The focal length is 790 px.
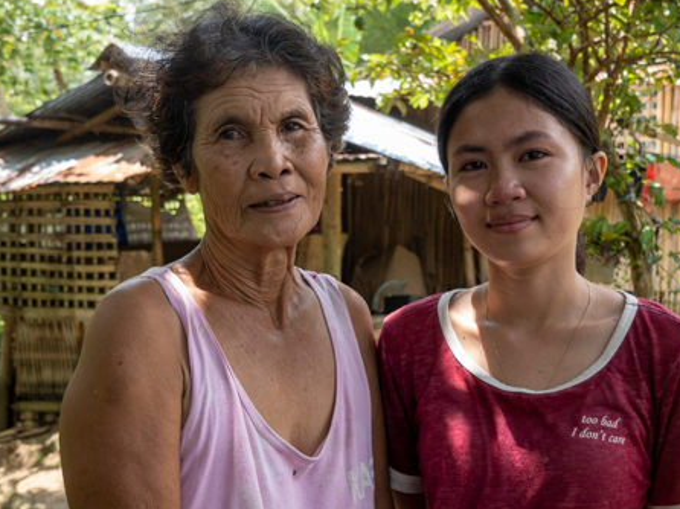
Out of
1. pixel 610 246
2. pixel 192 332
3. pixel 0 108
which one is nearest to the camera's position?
pixel 192 332

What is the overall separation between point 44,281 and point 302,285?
7.13 m

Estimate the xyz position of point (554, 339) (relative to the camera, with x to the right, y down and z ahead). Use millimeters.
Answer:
(446, 176, 1637)

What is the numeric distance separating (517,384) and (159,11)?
1357 mm

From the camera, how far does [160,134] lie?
5.52 feet

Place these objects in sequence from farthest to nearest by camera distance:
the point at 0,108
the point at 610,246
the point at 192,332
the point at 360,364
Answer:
the point at 0,108 → the point at 610,246 → the point at 360,364 → the point at 192,332

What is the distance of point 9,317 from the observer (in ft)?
29.5

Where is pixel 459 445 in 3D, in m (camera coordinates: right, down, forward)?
(0.24, 0.38, 1.55)

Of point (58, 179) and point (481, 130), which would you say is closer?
point (481, 130)

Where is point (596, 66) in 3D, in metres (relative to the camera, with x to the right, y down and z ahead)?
(1.21, -0.89, 3.76)

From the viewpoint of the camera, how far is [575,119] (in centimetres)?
163

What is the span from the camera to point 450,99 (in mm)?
1732

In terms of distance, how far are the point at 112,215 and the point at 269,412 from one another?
268 inches

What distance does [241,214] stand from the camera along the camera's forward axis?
157 cm

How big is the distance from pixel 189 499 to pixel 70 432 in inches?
9.3

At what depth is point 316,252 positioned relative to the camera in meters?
7.82

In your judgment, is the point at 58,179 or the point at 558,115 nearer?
the point at 558,115

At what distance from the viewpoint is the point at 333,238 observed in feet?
24.8

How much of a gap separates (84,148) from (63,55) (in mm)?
4426

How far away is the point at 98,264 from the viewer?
8.18 m

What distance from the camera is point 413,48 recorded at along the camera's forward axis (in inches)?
206

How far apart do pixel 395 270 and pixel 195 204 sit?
819 cm

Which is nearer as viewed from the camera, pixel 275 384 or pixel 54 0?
pixel 275 384
